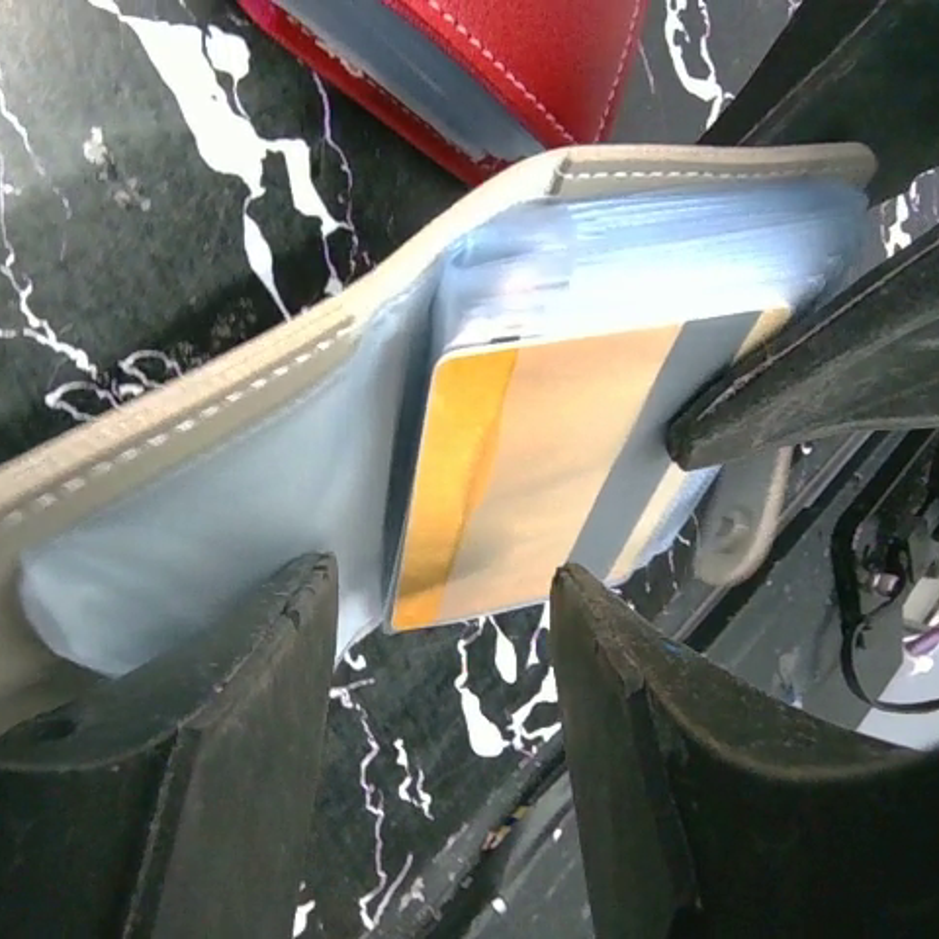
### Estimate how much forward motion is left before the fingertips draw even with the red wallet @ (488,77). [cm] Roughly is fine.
about 5 cm

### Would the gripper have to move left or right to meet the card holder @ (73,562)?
left

